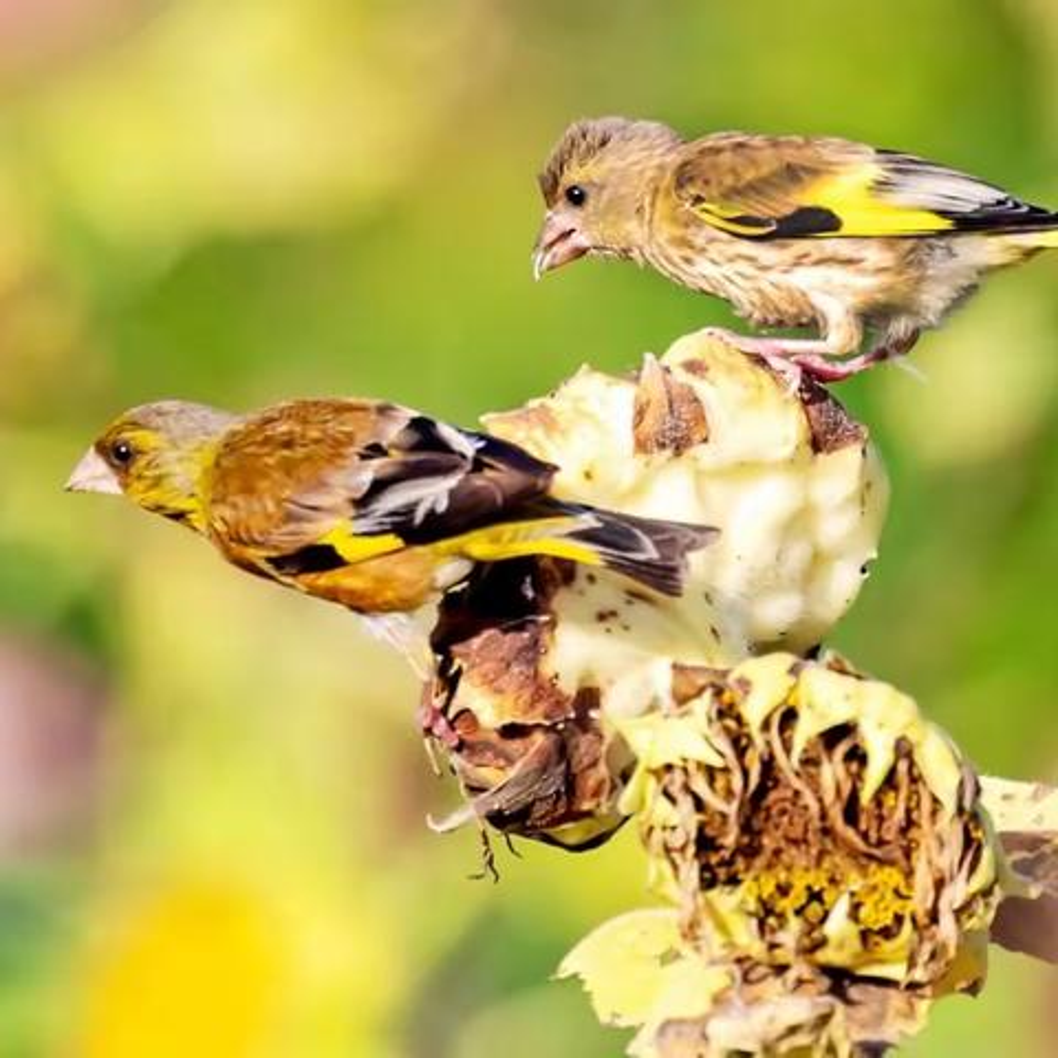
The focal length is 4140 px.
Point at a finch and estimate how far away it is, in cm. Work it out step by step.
Position in the image: (366, 501)
Opposite edges: (84, 457), (702, 545)
Span in the image = √((702 − 84)² + (545 − 457)²) = 624 px
Physical span ≈ 12.8 cm
Depth = focal length × physical span ÷ span in the image = 4140 × 12.8 ÷ 624 = 84.9 cm
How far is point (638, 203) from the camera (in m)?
0.973
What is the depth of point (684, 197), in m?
0.990
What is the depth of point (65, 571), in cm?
121.3
